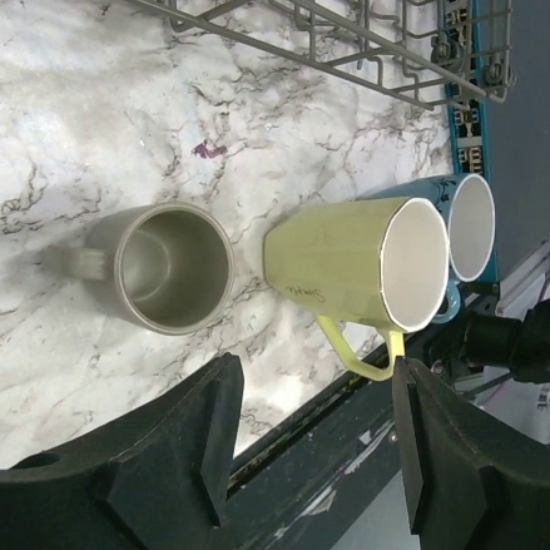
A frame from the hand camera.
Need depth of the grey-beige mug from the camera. 28.2 cm.
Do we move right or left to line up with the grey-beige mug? Left.
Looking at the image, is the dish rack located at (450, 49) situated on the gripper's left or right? Right.
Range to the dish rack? 45.3 cm.
